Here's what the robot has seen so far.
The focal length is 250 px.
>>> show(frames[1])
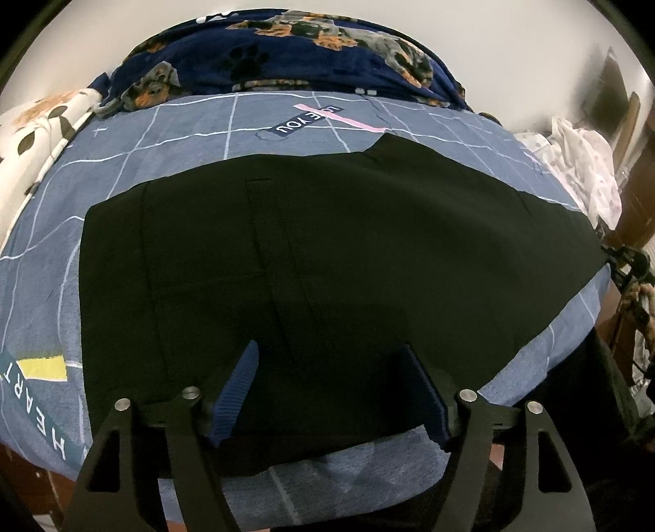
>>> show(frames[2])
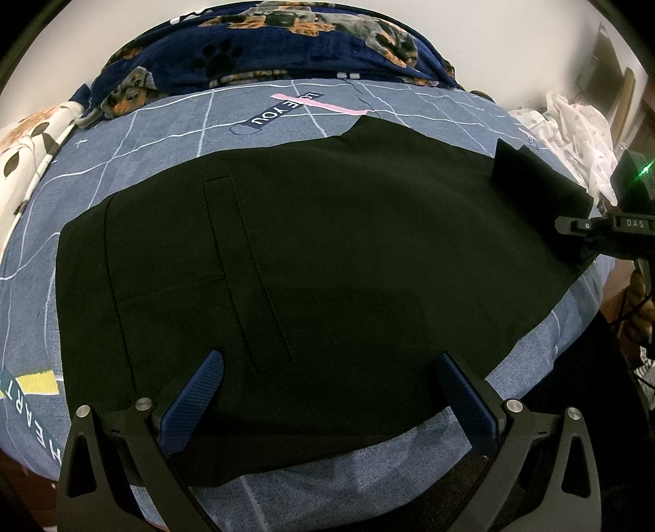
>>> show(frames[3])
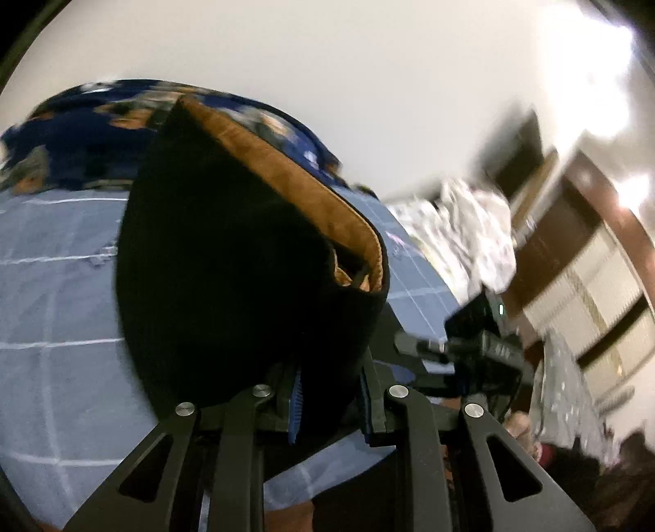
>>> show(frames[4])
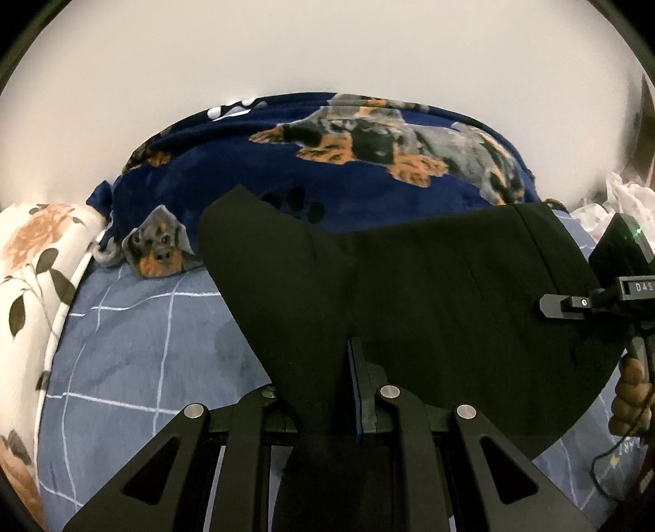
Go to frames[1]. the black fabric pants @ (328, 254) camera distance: 14 centimeters.
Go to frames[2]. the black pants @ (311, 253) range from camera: 13 centimeters.
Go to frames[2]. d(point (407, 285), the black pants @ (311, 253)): 5 centimeters.
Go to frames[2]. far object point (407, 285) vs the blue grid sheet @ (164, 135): The blue grid sheet @ (164, 135).
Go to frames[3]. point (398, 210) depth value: 104 centimeters.
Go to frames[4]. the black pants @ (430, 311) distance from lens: 13 centimeters.
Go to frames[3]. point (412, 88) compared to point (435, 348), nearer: Point (435, 348).
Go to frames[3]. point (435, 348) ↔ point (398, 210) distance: 93 centimeters.
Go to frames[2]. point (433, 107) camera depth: 34 centimeters.
